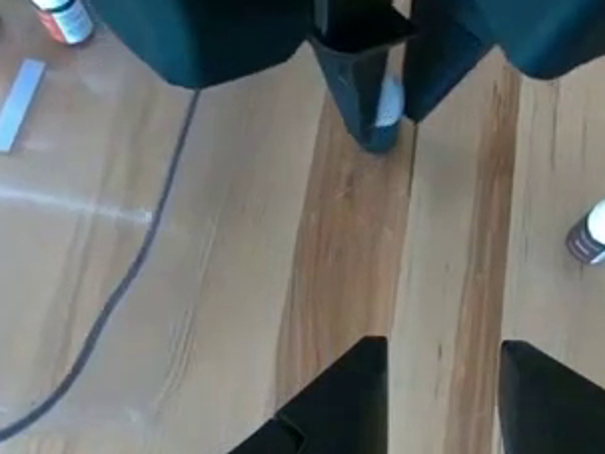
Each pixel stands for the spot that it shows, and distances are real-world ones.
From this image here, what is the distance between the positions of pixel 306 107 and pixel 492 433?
0.160 metres

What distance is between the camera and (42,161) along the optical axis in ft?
0.942

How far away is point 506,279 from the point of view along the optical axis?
0.262 m

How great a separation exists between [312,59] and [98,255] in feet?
0.414

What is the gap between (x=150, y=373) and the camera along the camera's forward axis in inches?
10.00

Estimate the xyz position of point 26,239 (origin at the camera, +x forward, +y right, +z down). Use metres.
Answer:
(0.275, -0.108, 0.005)

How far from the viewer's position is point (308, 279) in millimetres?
265

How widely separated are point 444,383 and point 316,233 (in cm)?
8.1

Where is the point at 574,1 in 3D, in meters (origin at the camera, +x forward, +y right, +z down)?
(0.129, 0.056, -0.047)

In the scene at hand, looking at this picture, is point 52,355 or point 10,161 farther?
point 10,161

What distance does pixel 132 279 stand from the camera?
26.8 centimetres

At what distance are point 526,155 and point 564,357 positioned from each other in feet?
0.301

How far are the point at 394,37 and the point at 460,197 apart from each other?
3.88 inches

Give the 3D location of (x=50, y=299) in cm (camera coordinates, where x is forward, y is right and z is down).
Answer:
(26.6, -9.6, 2.8)

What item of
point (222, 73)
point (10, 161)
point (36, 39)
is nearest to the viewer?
point (222, 73)

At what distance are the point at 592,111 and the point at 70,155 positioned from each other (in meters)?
0.232

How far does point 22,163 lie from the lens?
28.7 cm

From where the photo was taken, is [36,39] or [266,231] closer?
[266,231]

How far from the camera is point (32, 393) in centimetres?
25.3

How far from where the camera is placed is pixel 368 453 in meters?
0.075

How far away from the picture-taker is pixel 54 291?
267 millimetres

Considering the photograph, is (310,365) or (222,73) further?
(310,365)

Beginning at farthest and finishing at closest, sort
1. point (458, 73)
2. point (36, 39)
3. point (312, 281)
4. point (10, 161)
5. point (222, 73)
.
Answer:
point (36, 39)
point (10, 161)
point (312, 281)
point (458, 73)
point (222, 73)
